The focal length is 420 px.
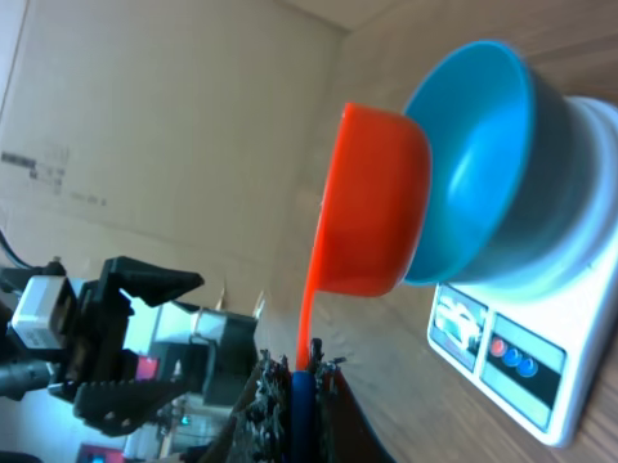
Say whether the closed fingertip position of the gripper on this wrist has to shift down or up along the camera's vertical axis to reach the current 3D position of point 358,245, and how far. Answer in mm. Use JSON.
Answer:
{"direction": "up", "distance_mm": 30}

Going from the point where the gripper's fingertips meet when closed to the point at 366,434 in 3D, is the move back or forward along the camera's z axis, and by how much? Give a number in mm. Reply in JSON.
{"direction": "back", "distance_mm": 33}

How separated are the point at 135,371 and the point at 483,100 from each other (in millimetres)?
371

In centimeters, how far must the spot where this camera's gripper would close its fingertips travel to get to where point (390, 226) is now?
4.9

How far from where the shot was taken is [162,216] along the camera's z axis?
3.399 ft

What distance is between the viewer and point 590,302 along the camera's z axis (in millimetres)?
241

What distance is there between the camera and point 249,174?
1.053 metres

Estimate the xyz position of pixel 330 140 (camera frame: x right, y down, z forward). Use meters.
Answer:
(0.046, -0.196, 0.902)

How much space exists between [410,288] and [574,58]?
0.262 m

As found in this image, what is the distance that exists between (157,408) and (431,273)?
237mm

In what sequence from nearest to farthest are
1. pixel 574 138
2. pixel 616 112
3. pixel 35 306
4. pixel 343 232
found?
pixel 343 232 < pixel 574 138 < pixel 616 112 < pixel 35 306

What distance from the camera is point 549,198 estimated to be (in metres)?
0.225

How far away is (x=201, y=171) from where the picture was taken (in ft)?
3.364

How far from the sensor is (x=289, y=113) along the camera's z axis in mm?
1030

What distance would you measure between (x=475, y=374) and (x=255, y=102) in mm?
842

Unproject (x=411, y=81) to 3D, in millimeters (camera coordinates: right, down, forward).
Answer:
(146, -214, 591)

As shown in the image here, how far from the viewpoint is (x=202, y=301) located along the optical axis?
1.113 metres

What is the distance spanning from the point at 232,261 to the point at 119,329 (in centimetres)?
73.4

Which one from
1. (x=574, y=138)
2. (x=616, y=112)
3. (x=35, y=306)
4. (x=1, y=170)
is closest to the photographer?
(x=574, y=138)

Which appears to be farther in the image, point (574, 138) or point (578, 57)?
point (578, 57)

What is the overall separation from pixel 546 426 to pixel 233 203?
899 millimetres

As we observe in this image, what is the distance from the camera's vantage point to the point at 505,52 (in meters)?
0.235

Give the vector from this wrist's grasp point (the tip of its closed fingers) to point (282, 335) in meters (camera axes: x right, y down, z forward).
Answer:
(-0.055, 0.181, 0.777)

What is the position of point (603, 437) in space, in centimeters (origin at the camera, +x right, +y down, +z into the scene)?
(16.9, 11.8, 23.7)

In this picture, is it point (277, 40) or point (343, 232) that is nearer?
point (343, 232)

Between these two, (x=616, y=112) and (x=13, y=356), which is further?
(x=13, y=356)

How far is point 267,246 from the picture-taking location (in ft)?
3.657
